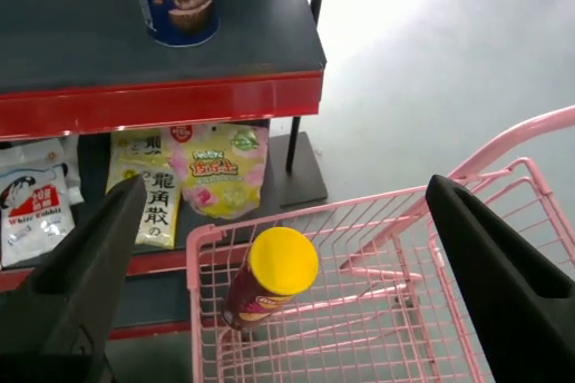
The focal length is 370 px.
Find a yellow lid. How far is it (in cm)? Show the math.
Location: (283, 254)
Edges: (250, 261), (318, 261)
Apparent size = 318 - 250 = 68 px
True size ≈ 6.6 cm
Distance from the camera = focal length · true size / apparent size = 370 · 6.6 / 68 = 35.9 cm
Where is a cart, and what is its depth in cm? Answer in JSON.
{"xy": [372, 333], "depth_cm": 105.5}
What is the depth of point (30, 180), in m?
0.668
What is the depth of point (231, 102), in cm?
31.1
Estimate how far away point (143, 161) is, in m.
0.716
